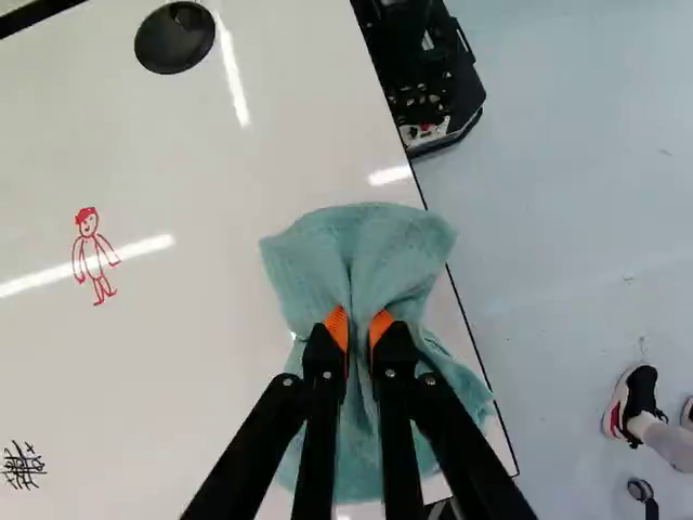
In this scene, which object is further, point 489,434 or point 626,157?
point 626,157

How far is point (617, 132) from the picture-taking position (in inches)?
41.34

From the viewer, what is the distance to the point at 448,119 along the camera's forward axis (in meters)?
0.925

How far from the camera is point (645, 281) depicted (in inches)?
38.72

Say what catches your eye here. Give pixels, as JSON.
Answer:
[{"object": "black crosshatched scribble", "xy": [22, 467]}]

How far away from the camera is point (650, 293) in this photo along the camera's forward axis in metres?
0.978

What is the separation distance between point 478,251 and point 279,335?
0.955 m

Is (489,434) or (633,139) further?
(633,139)

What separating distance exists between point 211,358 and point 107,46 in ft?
1.151

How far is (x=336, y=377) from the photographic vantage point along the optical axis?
0.406 feet

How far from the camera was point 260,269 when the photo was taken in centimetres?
23.7

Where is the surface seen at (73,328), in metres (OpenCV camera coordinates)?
(-0.266, 0.057, 0.235)

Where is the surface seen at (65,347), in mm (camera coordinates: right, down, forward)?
(-272, 74, 233)

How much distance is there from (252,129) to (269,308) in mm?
174

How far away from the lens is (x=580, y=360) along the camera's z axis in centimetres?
95.9

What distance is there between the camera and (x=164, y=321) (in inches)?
9.21

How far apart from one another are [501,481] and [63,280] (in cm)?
36.9

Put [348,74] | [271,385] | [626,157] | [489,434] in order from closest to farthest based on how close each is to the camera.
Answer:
[271,385], [489,434], [348,74], [626,157]
